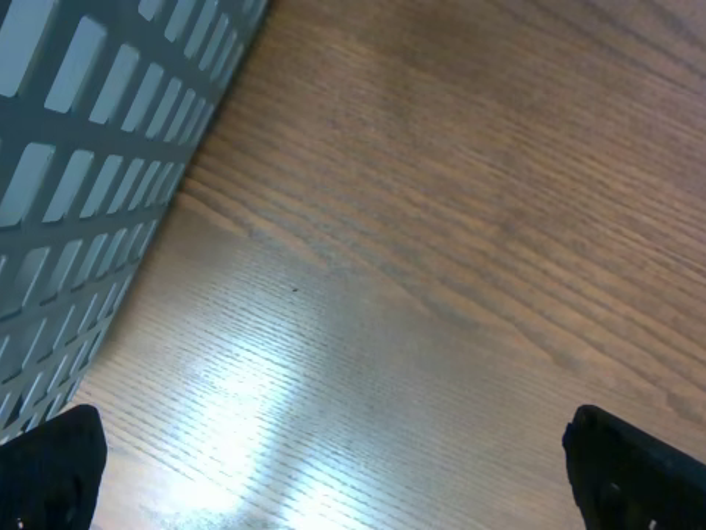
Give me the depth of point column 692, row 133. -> 30.8 centimetres
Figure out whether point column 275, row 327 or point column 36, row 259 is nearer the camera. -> Point column 36, row 259
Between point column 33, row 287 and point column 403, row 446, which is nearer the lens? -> Point column 33, row 287
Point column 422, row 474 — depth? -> 33.5 centimetres
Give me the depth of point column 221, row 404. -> 33.3 centimetres
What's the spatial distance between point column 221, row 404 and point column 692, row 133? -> 35.6 centimetres
